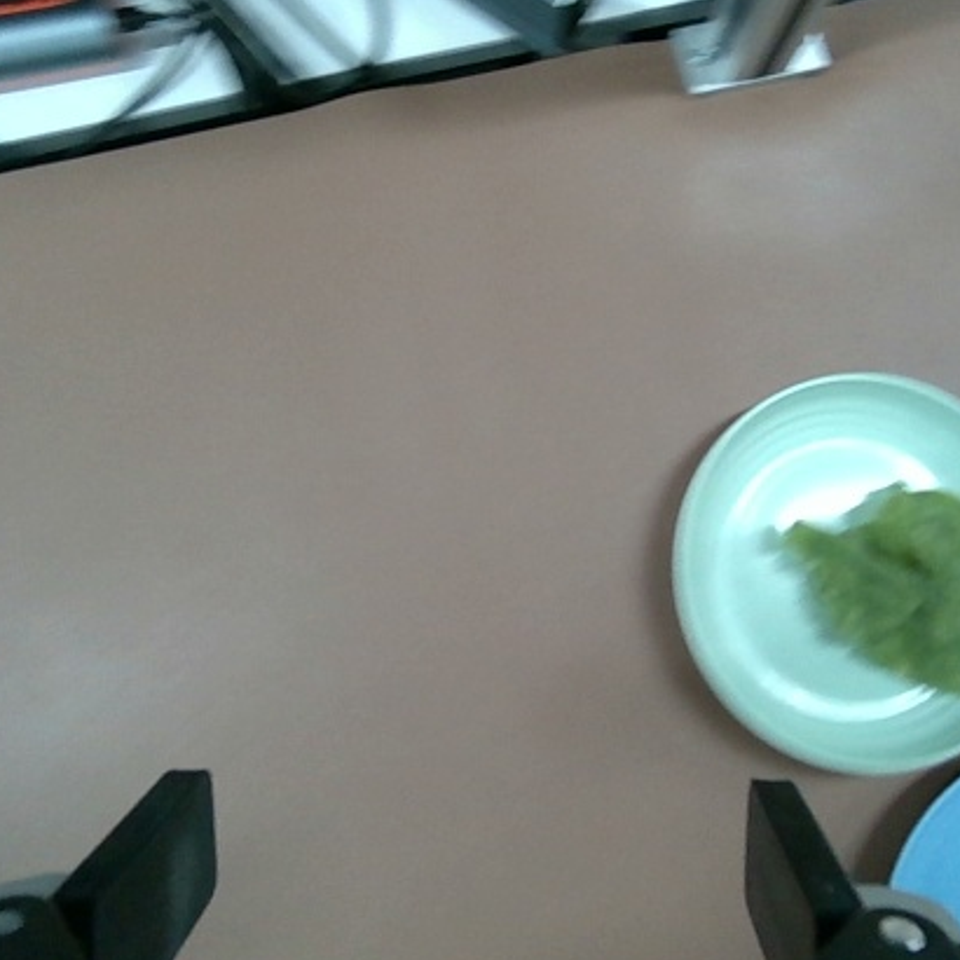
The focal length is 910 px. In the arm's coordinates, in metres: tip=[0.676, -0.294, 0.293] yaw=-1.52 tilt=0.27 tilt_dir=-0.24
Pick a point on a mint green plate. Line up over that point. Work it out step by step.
Mint green plate: pixel (830, 439)
Where the gripper would land: (474, 706)
Offset right in the picture ≈ 0.187 m
Offset up in the picture ≈ 0.134 m
Picture right, in the arm's axes = (cos(yaw), sin(yaw)) = (cos(-1.52), sin(-1.52)) = (0.051, -0.999)
Picture up, in the arm's axes = (-sin(yaw), cos(yaw)) = (0.999, 0.051)
Move = offset right × picture right + offset up × picture up = 0.187 × (0.051, -0.999) + 0.134 × (0.999, 0.051) = (0.143, -0.180) m
Target = tip + move = (0.676, -0.294) + (0.143, -0.180) = (0.819, -0.474) m
Length of the move = √(0.143² + (-0.180)²) = 0.230 m
Lined up before the move (within 0.02 m)? 0.230 ≥ 0.02, so no
